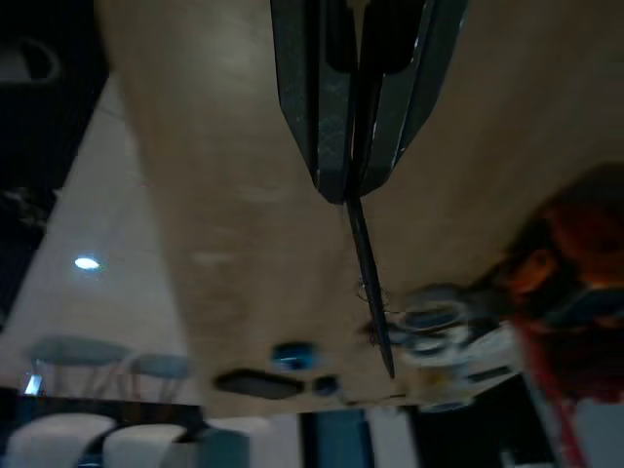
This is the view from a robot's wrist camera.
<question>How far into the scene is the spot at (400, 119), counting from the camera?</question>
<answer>3.0 in</answer>
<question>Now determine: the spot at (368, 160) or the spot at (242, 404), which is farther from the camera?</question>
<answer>the spot at (242, 404)</answer>
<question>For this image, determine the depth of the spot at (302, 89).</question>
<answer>2.8 in</answer>
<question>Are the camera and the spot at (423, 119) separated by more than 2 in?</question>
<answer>yes</answer>
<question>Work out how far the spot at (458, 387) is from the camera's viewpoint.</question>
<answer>33.2 in</answer>
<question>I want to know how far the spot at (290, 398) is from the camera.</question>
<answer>33.6 in</answer>
